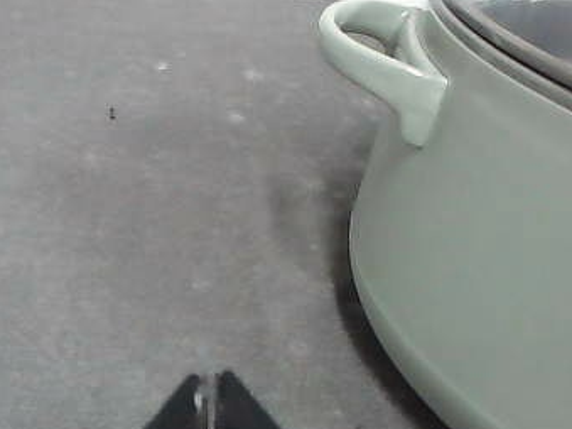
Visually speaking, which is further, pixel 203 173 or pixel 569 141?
pixel 203 173

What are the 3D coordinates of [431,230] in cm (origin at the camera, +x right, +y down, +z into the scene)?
(4.7, 0.5, 25.4)

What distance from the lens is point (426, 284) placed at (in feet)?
0.850

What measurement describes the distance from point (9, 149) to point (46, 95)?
0.237 feet

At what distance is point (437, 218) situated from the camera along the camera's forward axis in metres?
0.251

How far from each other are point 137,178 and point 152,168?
14 mm

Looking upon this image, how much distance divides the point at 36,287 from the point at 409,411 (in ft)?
0.516

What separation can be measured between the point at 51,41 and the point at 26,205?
21.4 cm

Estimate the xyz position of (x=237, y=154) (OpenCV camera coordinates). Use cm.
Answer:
(-2.8, -3.5, 44.1)

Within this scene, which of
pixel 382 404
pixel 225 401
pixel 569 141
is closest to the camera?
pixel 225 401

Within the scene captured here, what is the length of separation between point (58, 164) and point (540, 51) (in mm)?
262

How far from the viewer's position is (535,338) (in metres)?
0.227

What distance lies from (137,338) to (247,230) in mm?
96

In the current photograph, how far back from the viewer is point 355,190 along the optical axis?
429 millimetres

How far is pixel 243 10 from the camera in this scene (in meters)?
0.659

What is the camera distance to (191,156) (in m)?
0.429

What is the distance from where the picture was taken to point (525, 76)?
0.711 ft

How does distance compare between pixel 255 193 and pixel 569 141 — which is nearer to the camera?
pixel 569 141

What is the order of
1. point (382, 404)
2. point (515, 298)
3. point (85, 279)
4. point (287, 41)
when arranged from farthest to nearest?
point (287, 41)
point (85, 279)
point (382, 404)
point (515, 298)

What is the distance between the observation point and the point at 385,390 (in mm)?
301

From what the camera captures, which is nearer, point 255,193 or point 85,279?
point 85,279

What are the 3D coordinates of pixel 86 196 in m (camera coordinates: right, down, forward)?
(-0.100, -0.009, 0.377)

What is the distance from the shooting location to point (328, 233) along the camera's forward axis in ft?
1.269
